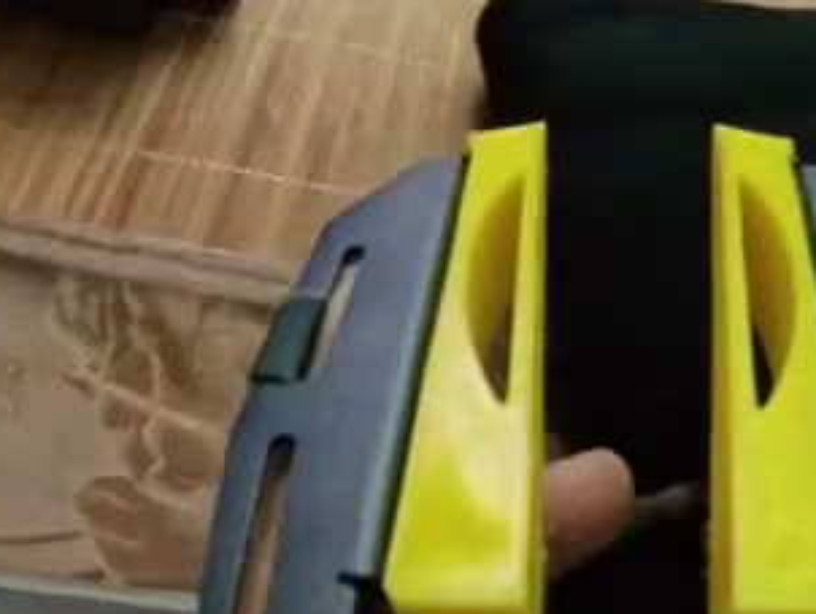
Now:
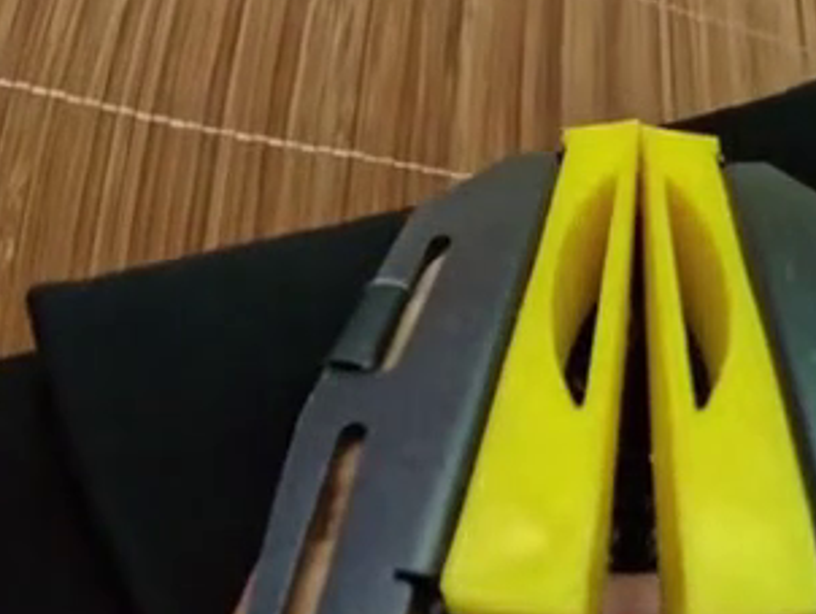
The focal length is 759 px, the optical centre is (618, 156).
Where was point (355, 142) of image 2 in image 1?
hidden
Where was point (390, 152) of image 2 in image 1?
hidden
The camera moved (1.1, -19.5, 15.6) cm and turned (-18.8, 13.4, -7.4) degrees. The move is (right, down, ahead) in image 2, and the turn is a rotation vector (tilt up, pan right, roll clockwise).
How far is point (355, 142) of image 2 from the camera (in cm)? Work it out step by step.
Match in image 1: hidden, so can't triangulate
Depth by eye: about 18.5 cm
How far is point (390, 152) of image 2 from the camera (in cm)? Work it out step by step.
Match in image 1: hidden, so can't triangulate
Depth by eye: about 19.0 cm
